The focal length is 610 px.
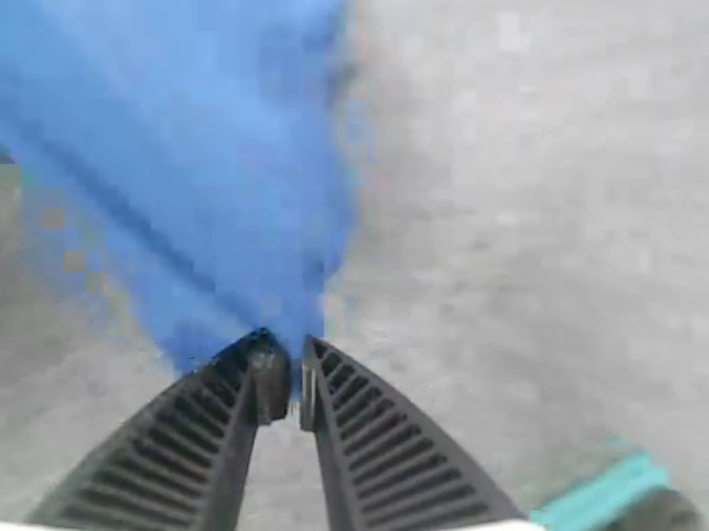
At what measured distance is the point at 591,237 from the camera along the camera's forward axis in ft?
1.079

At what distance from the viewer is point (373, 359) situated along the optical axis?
306 mm

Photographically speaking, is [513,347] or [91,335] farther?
[513,347]

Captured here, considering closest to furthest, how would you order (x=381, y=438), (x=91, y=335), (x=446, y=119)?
(x=381, y=438), (x=91, y=335), (x=446, y=119)

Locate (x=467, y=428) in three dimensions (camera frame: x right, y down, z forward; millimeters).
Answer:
(58, 84, 320)

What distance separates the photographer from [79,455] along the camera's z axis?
0.910 ft

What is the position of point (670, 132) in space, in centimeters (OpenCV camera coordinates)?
(17.0, -7.2, 33.4)

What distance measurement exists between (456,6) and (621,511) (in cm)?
27.3

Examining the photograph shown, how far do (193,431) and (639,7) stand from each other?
33.0cm

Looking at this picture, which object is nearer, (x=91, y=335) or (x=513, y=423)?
(x=91, y=335)

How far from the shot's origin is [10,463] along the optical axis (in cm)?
27.1

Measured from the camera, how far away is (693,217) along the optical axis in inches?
13.45

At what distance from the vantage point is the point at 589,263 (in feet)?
1.082

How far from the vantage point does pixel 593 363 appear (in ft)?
1.097

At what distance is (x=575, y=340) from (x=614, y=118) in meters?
0.120

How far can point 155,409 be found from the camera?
101 millimetres

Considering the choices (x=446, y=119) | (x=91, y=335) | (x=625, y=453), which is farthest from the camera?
(x=625, y=453)

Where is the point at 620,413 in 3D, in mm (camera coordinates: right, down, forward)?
(144, 81, 339)

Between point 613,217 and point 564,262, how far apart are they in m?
0.037

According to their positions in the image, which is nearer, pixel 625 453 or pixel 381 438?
pixel 381 438

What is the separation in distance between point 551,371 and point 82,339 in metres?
0.235

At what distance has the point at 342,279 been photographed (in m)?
0.299

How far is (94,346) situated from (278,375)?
18.5cm
